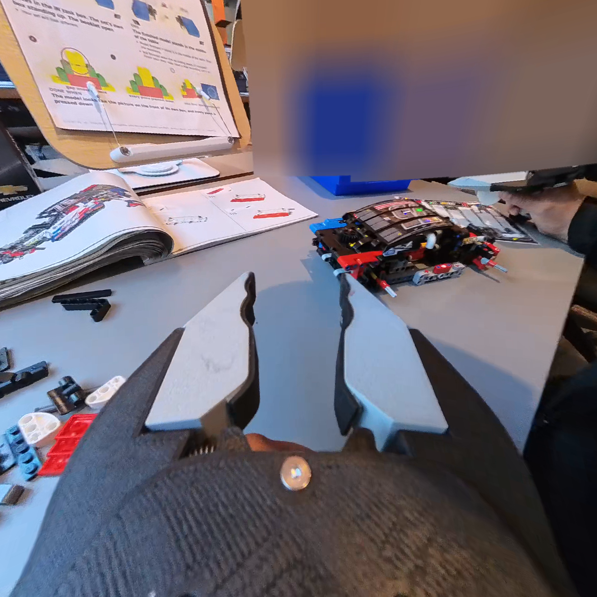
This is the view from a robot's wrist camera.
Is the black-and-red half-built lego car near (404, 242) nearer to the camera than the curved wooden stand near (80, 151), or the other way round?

black-and-red half-built lego car

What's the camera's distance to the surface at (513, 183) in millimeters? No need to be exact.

370

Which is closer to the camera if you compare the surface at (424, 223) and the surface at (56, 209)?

surface at (424, 223)

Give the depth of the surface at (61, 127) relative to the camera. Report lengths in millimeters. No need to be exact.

332

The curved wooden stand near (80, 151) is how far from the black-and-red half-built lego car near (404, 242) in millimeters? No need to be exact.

448

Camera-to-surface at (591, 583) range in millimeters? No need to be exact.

141

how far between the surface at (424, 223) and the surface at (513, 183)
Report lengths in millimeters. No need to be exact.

230

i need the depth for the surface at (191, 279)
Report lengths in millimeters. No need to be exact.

280

